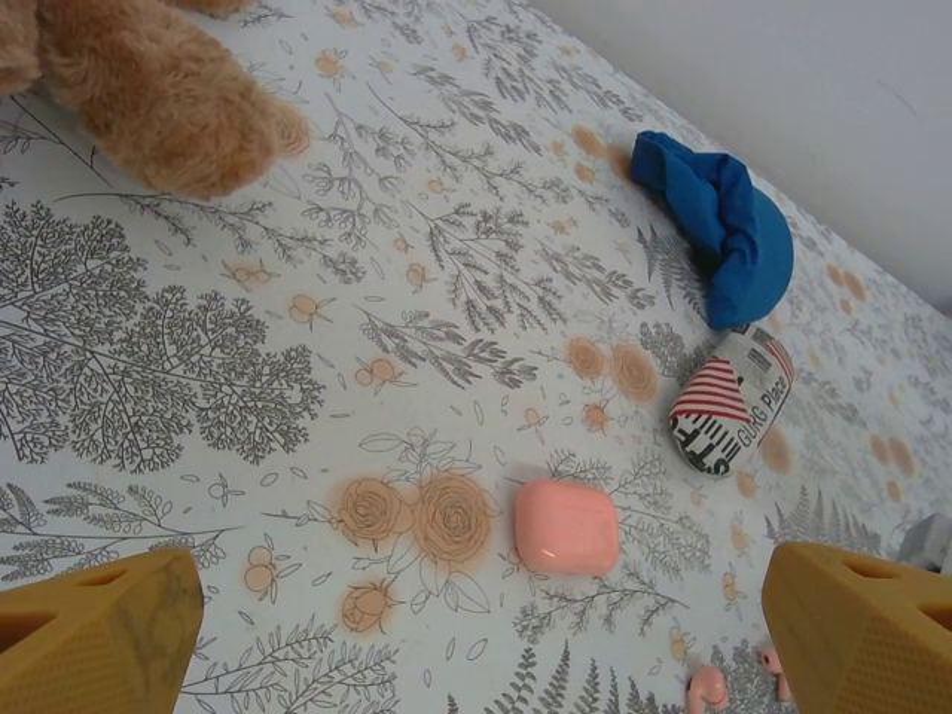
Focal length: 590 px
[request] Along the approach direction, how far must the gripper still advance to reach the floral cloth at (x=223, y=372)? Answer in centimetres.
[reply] 14.7cm
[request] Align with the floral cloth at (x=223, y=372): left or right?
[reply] left
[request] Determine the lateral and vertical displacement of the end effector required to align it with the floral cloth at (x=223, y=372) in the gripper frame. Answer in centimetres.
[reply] left by 10.6cm, down by 3.9cm
